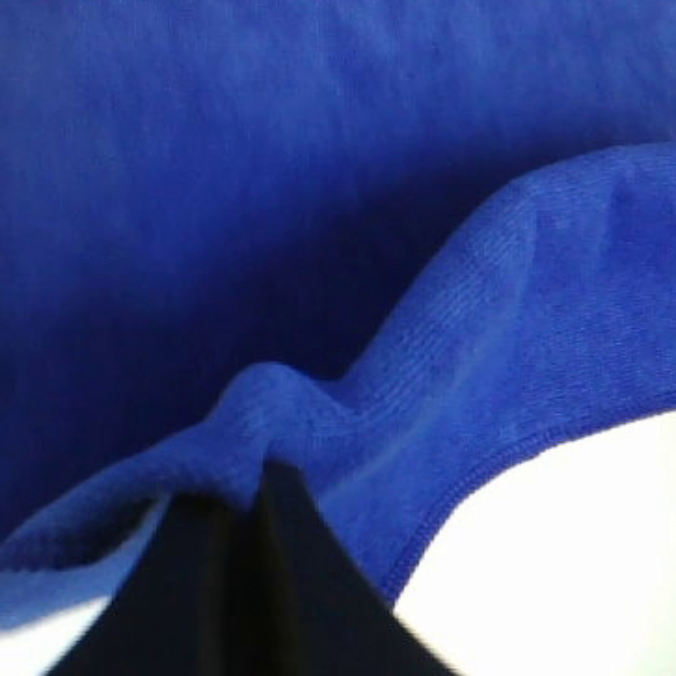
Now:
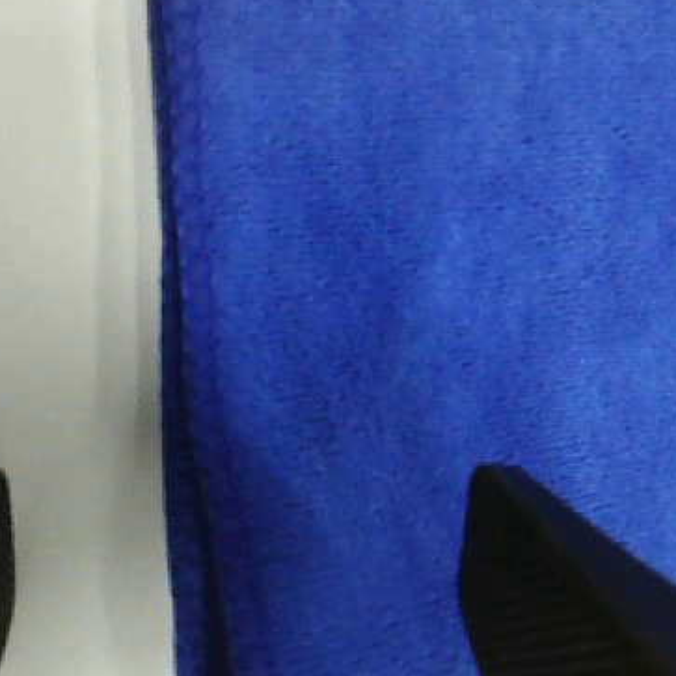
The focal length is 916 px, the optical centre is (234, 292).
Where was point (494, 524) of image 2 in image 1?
on the gripper
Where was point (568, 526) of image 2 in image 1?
on the gripper
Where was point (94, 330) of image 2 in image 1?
out of view
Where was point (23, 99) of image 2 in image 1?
out of view
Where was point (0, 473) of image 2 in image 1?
on the gripper
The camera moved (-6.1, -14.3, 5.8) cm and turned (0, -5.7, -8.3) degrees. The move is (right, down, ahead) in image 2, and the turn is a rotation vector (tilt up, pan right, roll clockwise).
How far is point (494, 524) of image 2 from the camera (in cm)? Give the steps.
Same point in image 1: it moves with the camera, so can't triangulate
Estimated depth ≈ 10.8 cm
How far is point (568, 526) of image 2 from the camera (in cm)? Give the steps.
Same point in image 1: it moves with the camera, so can't triangulate
Estimated depth ≈ 10.0 cm
